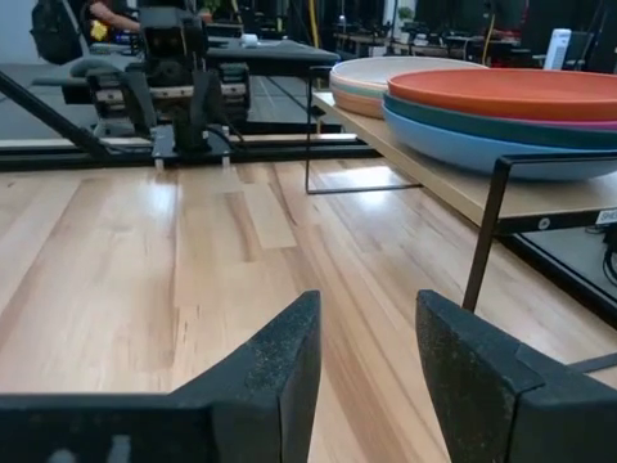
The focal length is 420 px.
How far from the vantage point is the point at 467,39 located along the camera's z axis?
13.344ft

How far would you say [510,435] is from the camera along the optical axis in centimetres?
6.2

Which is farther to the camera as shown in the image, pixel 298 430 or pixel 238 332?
pixel 238 332

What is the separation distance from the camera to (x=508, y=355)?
0.068m

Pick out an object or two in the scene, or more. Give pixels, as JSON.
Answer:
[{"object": "orange plate", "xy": [530, 93]}]

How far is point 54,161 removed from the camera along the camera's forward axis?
686mm

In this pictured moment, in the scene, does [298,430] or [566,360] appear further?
[566,360]

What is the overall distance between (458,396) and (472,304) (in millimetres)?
187

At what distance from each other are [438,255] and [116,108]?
425 millimetres

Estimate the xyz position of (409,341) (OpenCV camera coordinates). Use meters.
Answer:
(0.087, 0.094, 0.352)

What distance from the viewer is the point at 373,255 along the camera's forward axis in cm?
48.0

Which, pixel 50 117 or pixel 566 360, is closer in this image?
pixel 566 360

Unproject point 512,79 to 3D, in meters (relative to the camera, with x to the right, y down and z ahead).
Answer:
(0.193, -0.144, 0.381)

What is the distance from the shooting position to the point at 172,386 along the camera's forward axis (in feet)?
0.997

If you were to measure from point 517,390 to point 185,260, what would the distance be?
0.428m

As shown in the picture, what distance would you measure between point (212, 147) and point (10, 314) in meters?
0.442

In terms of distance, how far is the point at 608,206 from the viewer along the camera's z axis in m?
0.249

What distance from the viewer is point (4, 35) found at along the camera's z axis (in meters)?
4.116
